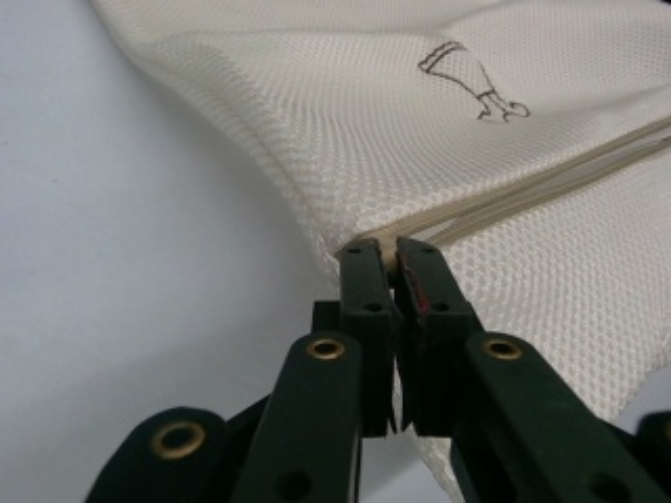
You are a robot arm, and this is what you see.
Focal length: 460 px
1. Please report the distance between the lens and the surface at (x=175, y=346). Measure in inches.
Roughly 7.1 in
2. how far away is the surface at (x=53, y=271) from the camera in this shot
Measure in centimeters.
Roughly 18.2 cm
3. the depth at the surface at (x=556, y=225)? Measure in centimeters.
Roughly 19.2 cm
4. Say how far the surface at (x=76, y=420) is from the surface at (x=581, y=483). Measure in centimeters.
Roughly 16.2 cm
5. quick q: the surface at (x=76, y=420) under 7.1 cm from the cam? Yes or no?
No
